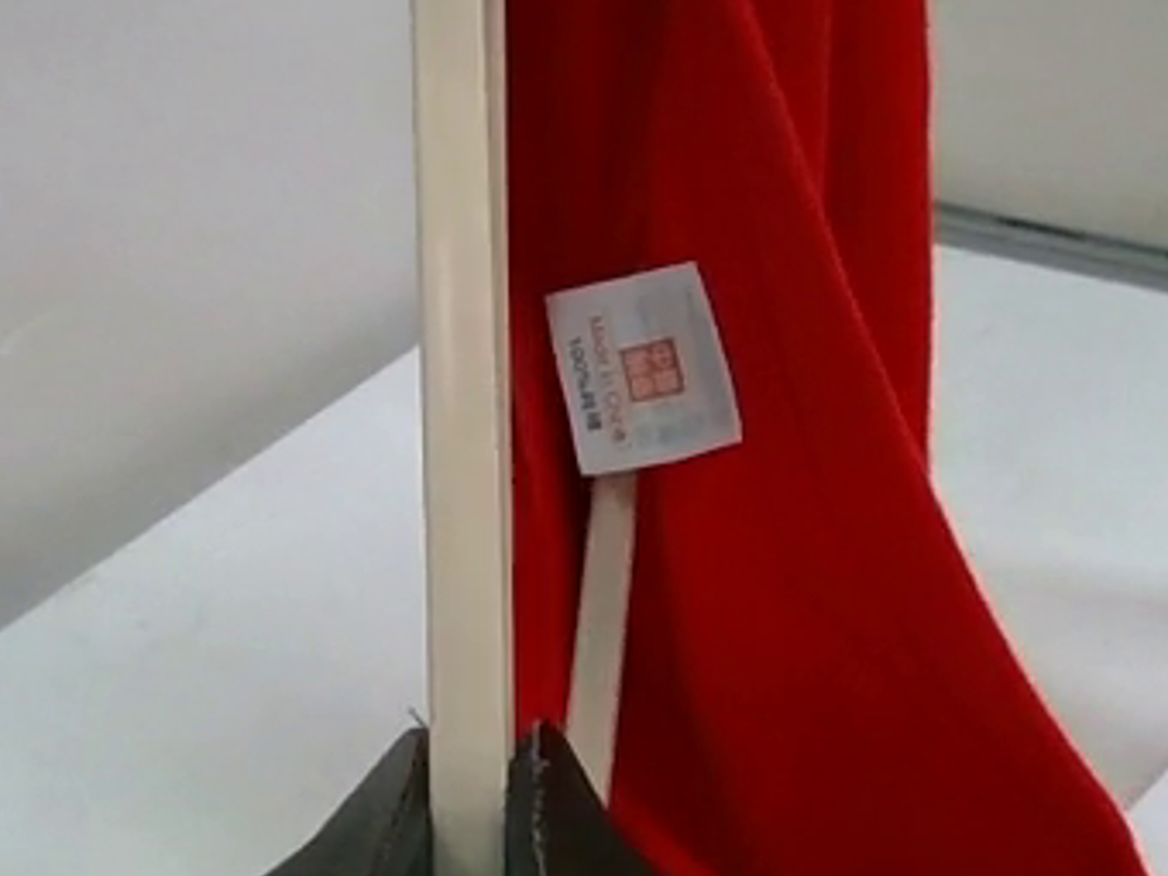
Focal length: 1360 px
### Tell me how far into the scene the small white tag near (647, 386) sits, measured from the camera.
Approximately 18.7 centimeters

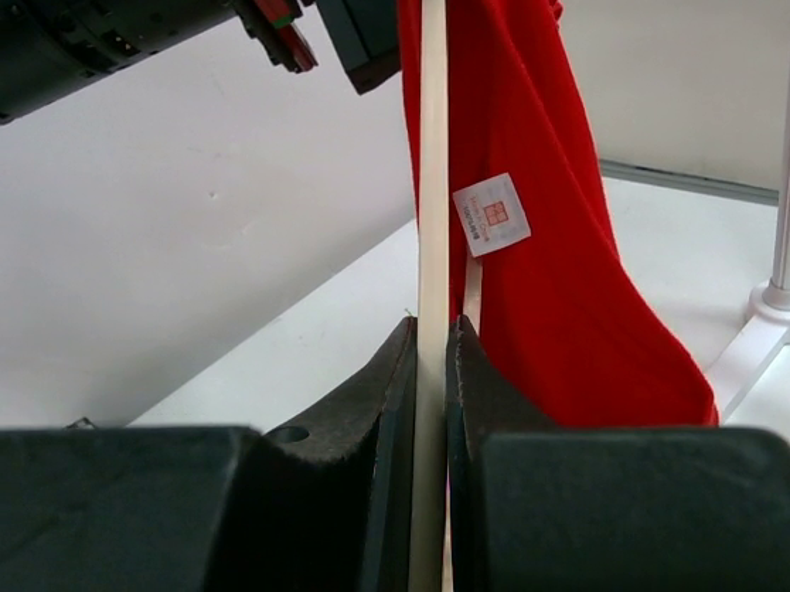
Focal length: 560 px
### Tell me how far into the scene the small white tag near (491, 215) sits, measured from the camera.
Approximately 19.4 centimeters

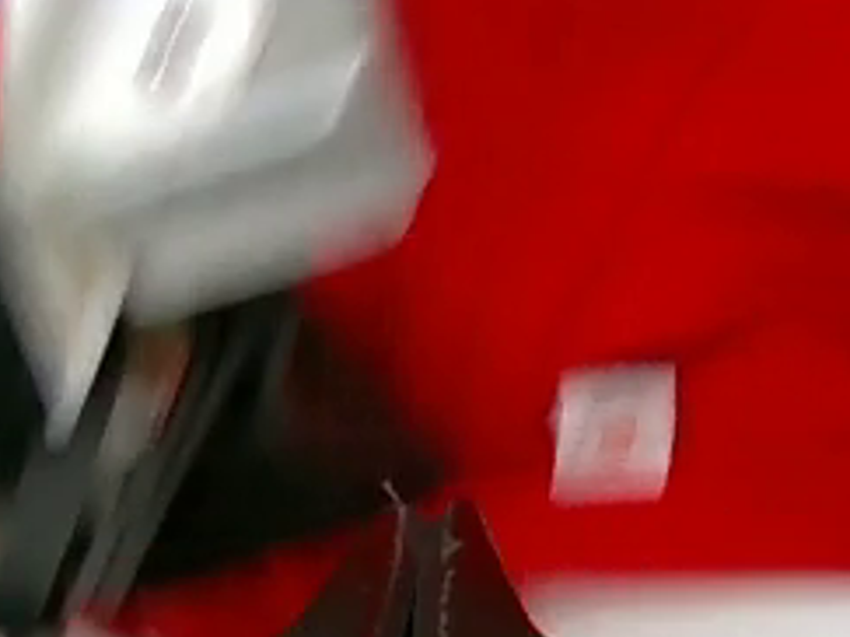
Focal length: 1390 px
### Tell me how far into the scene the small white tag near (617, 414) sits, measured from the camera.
Approximately 30.0 centimeters

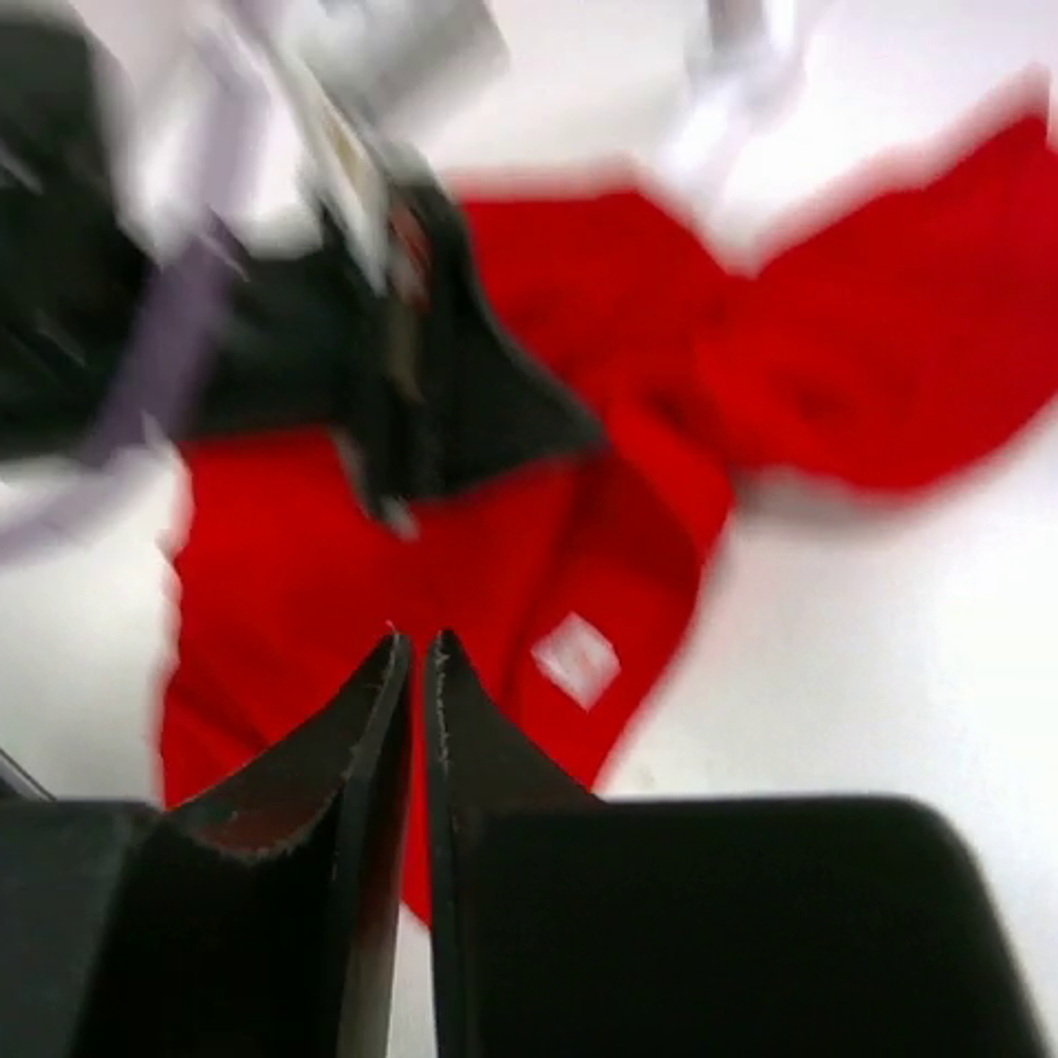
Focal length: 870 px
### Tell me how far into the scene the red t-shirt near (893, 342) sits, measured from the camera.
Approximately 37.6 centimeters

